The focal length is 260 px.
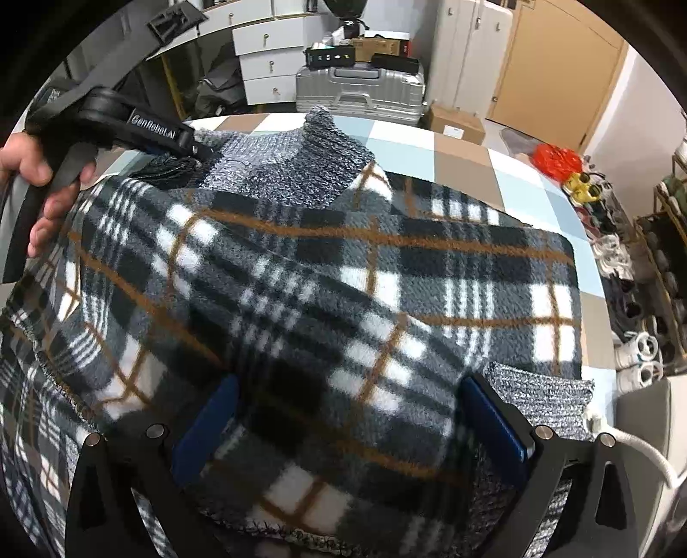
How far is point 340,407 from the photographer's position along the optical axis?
96 mm

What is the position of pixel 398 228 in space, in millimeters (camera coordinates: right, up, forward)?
(25, 35, 133)

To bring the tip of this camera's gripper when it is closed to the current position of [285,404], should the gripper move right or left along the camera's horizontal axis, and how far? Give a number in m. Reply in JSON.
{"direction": "left", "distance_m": 0.028}

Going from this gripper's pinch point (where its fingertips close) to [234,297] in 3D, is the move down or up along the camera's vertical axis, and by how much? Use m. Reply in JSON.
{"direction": "up", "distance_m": 0.036}

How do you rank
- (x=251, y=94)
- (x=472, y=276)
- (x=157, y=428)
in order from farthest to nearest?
(x=251, y=94)
(x=472, y=276)
(x=157, y=428)

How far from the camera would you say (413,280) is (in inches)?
4.91

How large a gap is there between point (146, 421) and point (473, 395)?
5.78 inches

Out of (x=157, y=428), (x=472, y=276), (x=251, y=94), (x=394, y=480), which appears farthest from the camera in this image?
(x=251, y=94)

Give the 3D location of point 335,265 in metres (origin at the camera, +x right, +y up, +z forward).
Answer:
(-0.007, 0.014, 0.126)

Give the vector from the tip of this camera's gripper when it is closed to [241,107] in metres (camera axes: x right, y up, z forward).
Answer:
(-0.547, 0.985, 0.873)

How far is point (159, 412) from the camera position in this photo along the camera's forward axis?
0.295ft

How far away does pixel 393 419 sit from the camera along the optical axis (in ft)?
0.31

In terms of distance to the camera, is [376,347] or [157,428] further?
[376,347]

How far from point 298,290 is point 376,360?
0.137 feet

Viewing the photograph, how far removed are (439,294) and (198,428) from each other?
11.5cm

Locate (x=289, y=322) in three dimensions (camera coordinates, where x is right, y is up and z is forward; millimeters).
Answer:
(-24, -11, 104)

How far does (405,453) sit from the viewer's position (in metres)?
0.09

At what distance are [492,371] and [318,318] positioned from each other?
3.21 inches

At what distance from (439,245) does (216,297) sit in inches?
4.33

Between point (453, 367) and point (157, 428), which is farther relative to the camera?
point (453, 367)

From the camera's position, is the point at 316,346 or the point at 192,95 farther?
the point at 192,95

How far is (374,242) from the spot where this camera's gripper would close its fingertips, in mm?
64

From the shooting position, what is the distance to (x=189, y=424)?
66 mm

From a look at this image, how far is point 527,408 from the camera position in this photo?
93mm

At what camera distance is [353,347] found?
0.10 m

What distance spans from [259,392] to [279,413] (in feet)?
0.04

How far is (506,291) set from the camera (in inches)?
4.77
